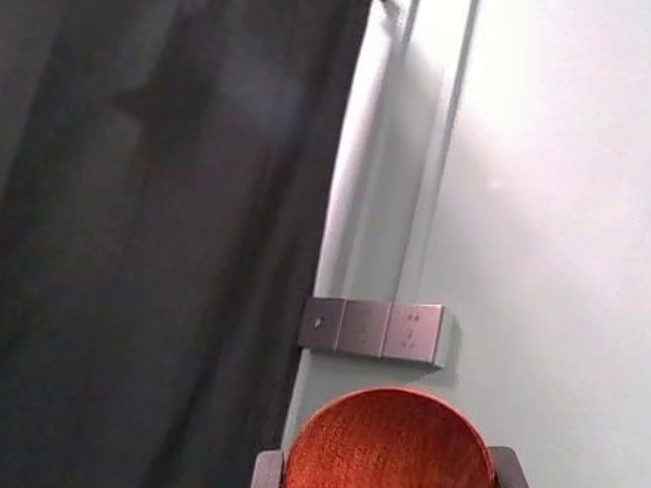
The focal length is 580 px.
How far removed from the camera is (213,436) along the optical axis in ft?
2.91

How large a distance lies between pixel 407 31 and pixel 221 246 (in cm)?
53.9

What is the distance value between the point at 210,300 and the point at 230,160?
0.23m

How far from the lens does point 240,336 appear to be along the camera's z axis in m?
0.93

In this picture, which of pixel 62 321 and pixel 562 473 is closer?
pixel 562 473

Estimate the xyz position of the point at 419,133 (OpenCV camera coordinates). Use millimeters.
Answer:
(162, -189, 1003)

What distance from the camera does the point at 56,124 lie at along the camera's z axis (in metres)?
0.79

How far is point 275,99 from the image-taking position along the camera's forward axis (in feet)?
3.25

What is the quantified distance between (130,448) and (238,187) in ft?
1.39

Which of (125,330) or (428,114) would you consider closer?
(125,330)

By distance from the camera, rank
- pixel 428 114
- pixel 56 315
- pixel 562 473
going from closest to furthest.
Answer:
pixel 562 473 → pixel 56 315 → pixel 428 114

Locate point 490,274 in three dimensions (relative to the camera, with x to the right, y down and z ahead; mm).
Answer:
(240, 44, 838)

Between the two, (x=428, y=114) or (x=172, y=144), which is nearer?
(x=172, y=144)

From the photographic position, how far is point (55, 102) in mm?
785

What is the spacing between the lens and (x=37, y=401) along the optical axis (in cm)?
76.2

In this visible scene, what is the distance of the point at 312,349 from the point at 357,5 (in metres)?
0.65

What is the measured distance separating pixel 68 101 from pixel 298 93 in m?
0.38

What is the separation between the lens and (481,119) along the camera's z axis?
0.94 meters

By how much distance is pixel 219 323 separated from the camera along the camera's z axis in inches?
35.97

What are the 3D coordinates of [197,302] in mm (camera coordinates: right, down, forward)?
(-195, 90, 895)

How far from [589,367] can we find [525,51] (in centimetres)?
51.4

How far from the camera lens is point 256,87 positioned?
972mm

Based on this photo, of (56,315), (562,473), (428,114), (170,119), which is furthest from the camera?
(428,114)
